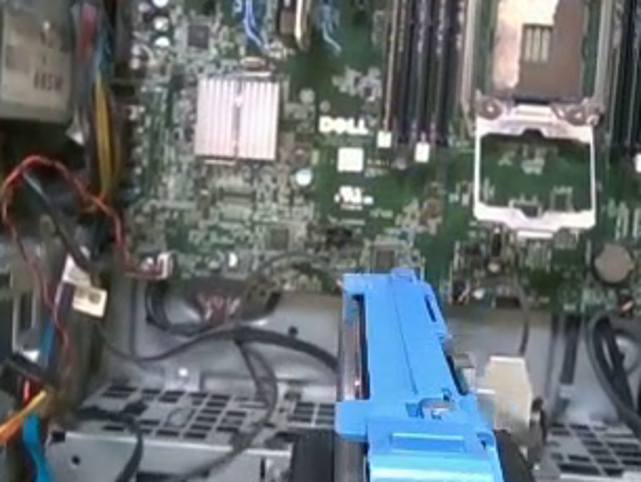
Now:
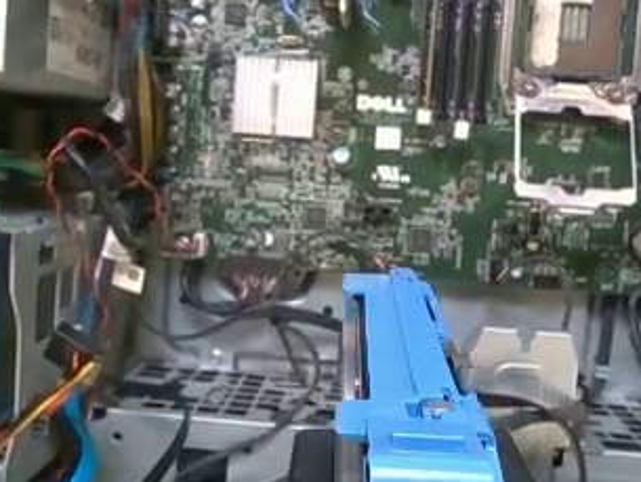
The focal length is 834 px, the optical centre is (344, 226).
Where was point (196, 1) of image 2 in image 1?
[159, 23]
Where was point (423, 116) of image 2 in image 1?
[384, 139]
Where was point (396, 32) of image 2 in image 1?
[358, 54]
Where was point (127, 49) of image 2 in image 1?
[85, 75]
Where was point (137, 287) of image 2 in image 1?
[98, 310]
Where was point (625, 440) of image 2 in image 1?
[582, 463]
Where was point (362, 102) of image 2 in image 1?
[324, 124]
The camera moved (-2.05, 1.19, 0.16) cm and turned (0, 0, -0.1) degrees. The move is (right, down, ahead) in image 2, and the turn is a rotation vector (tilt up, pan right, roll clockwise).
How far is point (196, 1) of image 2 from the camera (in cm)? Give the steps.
Same point in image 1: (159, 23)
Lens distortion: small
With the camera's turn undone = (159, 23) rotated by (0, 0, 0.1) degrees = (159, 23)
Shift in x = 159 - 196 = -37 px
Pixels from centre = 159 - 344 = -185 px
Depth = (focal length * move right - pixels from centre * move ahead) / shift = (834 * (-2.05) - (-185) * 0.16) / (-37) = (-1709.7 - (-29.6)) / (-37) = -1680.1 / (-37) = 45.4 cm
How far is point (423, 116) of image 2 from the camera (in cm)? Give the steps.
Same point in image 1: (384, 139)
Lens distortion: small
With the camera's turn undone = (384, 139) rotated by (0, 0, 0.1) degrees = (384, 139)
Shift in x = 384 - 423 = -39 px
Pixels from centre = 384 - 344 = 40 px
Depth = (focal length * move right - pixels from centre * move ahead) / shift = (834 * (-2.05) - 40 * 0.16) / (-39) = (-1709.7 - 6.4) / (-39) = -1716.1 / (-39) = 44.0 cm
